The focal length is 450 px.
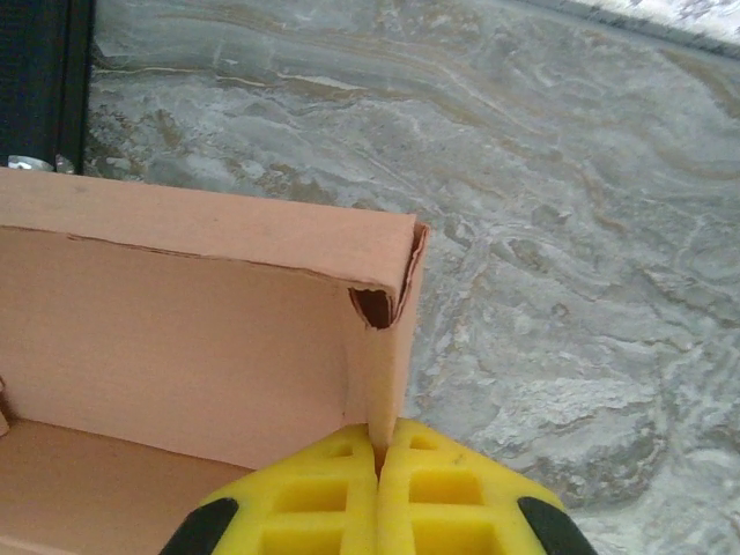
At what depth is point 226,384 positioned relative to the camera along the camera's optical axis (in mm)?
145

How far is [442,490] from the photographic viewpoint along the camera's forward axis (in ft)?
0.237

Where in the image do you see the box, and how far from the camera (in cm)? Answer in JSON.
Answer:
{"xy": [175, 348], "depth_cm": 14.1}

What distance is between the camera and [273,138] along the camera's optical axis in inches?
13.59

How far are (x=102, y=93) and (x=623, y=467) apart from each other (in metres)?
0.492

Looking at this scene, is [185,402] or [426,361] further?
[426,361]

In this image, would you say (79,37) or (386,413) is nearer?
(386,413)

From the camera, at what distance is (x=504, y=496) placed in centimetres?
6.3

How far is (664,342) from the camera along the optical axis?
381 mm

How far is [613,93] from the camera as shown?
0.410 metres

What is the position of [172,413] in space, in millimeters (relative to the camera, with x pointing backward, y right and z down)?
(-156, -69, 47)

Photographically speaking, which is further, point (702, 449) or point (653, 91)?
point (653, 91)

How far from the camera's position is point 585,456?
35.3cm

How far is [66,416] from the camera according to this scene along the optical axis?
0.542ft

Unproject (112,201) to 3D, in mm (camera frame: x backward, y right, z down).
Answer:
(-84, -49, -14)

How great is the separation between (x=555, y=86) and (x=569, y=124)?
3.7 cm

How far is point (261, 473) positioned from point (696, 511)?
0.435m

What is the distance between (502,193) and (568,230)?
0.065 meters
